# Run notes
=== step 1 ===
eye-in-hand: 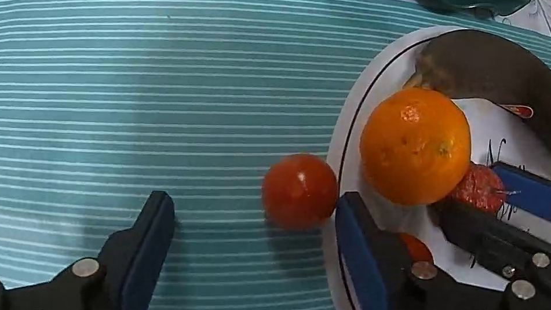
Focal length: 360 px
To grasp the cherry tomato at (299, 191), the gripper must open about 0.03 m.
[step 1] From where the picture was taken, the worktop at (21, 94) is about 0.13 m away.
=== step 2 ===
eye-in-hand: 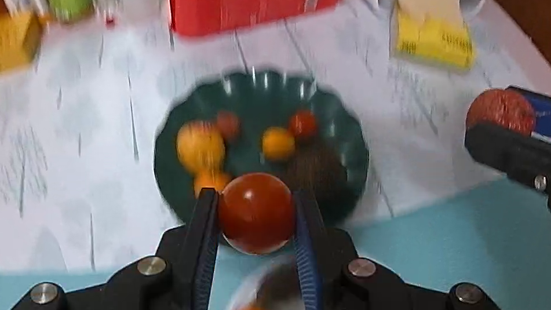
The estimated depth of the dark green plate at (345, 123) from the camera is 0.42 m.
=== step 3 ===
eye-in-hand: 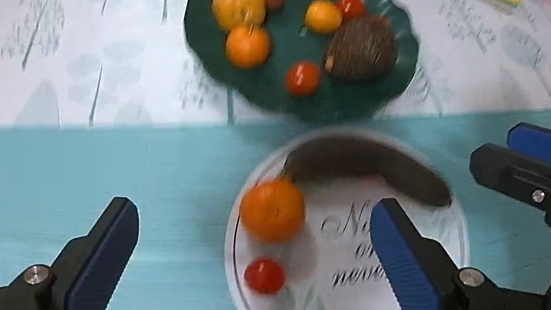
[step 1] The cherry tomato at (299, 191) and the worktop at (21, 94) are 0.12 m apart.
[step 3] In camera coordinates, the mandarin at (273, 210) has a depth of 0.23 m.
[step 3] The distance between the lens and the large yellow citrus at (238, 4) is 0.32 m.
